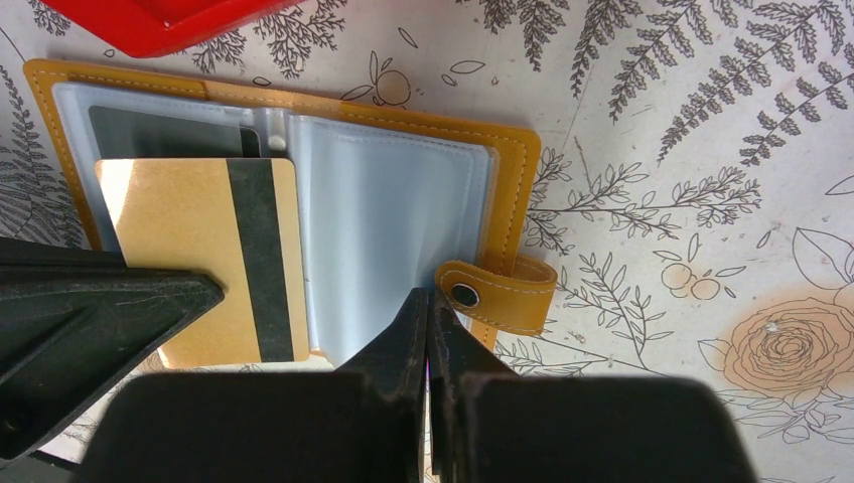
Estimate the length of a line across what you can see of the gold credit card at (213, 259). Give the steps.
True size ≈ 5.4 cm
Endpoints: (129, 265), (301, 253)
Size in pixels = √((301 - 129)² + (265 - 253)²) = 172 px
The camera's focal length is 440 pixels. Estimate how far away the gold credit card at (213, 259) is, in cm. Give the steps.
Distance from the camera = focal length · true size / size in pixels = 440 · 5.4 / 172 = 13.8 cm
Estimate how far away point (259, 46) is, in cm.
12.6
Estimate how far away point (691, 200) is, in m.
0.13
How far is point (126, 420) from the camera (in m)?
0.03
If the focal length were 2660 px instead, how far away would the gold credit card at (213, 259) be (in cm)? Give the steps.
Distance from the camera = focal length · true size / size in pixels = 2660 · 5.4 / 172 = 83.5 cm
